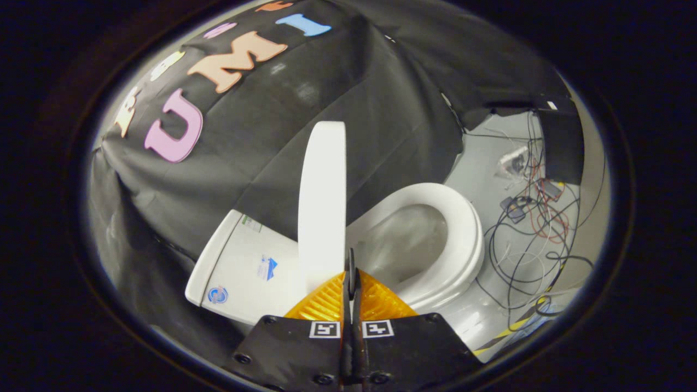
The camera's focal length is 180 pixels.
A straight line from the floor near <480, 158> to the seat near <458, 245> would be 74.8 cm long.
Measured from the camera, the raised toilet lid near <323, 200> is 12.7 cm away.
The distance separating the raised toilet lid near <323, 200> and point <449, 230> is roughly 22.6 cm.
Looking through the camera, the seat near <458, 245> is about 22.2 cm away.
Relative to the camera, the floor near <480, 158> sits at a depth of 69.9 cm.
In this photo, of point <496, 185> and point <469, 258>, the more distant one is point <496, 185>.
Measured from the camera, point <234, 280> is 26.8 cm away.
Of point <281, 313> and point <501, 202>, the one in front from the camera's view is point <281, 313>.
